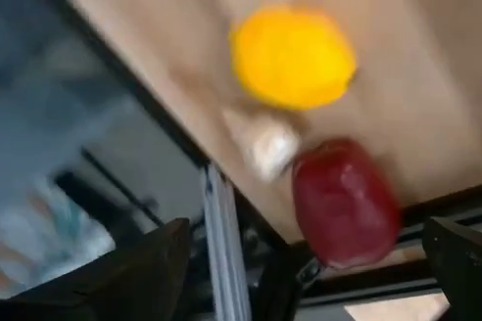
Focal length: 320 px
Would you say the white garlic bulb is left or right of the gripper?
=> left
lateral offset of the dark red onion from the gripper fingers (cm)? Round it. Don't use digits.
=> right by three centimetres
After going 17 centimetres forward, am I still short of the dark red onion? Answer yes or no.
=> no
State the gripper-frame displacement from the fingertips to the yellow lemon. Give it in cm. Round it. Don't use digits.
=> left by one centimetre, up by six centimetres, forward by seven centimetres
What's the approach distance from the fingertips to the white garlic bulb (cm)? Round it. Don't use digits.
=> eleven centimetres
